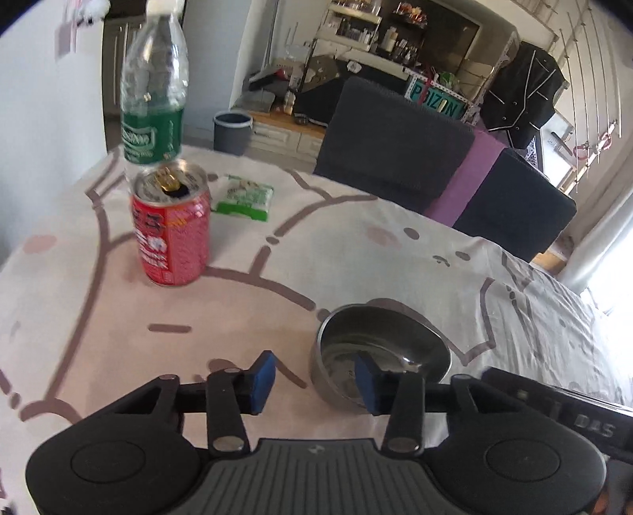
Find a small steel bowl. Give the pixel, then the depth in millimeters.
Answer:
[390, 339], 247 millimeters

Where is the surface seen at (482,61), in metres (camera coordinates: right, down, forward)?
(1.087, -1.484, 1.248)

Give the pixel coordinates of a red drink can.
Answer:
[172, 234]

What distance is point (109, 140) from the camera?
4.965 feet

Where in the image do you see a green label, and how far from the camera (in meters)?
[152, 131], 0.209 meters

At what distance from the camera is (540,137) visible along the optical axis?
4.414ft

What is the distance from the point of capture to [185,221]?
195 millimetres

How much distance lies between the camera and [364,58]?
135.5 cm

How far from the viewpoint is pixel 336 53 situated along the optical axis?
1362 millimetres

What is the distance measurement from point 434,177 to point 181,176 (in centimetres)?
75.3

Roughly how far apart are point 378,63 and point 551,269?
7.693 ft

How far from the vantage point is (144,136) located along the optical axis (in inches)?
8.26

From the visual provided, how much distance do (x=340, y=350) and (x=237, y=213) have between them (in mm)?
189

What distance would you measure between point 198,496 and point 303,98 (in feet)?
6.670

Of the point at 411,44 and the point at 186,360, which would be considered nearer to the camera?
the point at 186,360

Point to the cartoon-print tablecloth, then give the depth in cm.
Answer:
(277, 254), 29.8 cm

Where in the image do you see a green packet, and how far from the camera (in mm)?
(243, 198), 335 mm

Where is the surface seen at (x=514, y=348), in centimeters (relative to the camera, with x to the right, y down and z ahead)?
(26.4, 7.7, 32.3)

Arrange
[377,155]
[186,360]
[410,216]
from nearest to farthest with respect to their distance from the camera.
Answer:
1. [186,360]
2. [410,216]
3. [377,155]

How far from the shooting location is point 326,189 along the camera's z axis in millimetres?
394

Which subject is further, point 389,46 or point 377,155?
point 389,46

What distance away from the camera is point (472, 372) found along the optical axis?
0.279 meters
